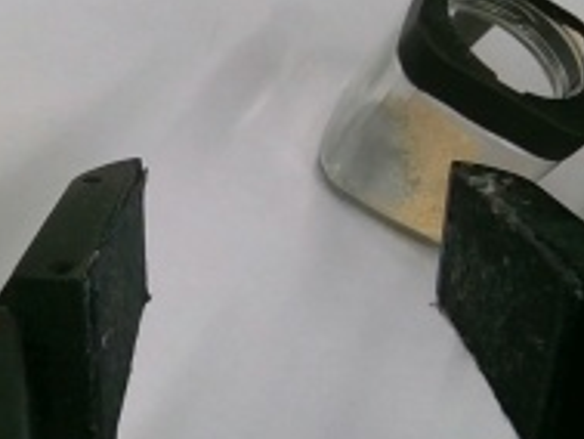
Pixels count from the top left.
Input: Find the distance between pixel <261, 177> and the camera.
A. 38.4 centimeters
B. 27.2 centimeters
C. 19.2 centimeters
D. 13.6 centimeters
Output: B
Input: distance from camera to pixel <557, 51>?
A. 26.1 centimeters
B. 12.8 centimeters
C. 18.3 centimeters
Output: A
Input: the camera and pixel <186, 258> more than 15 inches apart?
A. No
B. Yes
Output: A
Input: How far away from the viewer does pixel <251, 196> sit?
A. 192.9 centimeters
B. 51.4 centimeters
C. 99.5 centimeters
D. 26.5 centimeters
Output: D
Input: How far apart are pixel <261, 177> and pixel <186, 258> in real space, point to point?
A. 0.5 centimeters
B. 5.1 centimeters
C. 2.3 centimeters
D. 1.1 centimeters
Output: B
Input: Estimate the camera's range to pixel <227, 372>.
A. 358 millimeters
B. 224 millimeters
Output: B
